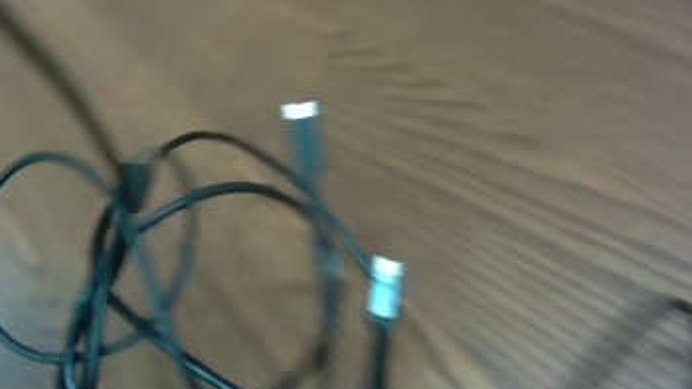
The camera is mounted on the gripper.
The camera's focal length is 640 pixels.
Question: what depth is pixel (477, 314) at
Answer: The depth is 327 mm.

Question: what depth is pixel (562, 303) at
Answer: The depth is 319 mm.

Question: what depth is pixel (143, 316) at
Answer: The depth is 387 mm.

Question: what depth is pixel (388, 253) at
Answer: The depth is 363 mm.

